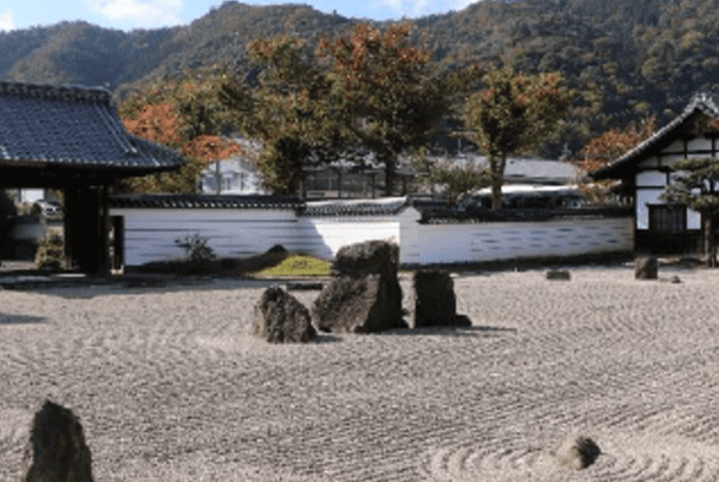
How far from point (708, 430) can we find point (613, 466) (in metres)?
1.45

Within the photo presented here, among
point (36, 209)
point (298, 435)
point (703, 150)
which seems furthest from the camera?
point (36, 209)

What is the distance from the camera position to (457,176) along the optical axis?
3852 centimetres

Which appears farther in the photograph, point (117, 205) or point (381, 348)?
point (117, 205)

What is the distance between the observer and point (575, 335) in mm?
12872

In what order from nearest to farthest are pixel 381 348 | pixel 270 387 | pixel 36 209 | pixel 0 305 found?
pixel 270 387 < pixel 381 348 < pixel 0 305 < pixel 36 209

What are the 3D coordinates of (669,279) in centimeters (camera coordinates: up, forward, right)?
(-96, 2322, 783)

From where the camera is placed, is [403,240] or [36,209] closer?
[403,240]

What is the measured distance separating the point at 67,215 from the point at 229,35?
53502 mm

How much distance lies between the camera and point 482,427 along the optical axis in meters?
7.48

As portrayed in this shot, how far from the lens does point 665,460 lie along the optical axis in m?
6.39

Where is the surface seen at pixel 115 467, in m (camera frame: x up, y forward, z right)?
(-1.55, 6.41, -1.67)

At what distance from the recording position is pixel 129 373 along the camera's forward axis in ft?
33.2

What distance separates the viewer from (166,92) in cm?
4759

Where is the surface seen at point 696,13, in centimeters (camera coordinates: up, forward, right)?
(1949, 7839, 2879)

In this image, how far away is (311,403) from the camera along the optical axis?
8.48m

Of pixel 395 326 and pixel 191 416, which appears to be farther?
pixel 395 326

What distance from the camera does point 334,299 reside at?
13703 millimetres

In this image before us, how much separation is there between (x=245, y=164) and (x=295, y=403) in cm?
5494

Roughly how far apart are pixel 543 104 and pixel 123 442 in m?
27.8

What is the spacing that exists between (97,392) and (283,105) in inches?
1062

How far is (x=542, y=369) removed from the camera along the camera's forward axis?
1021cm

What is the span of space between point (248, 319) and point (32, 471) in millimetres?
10239
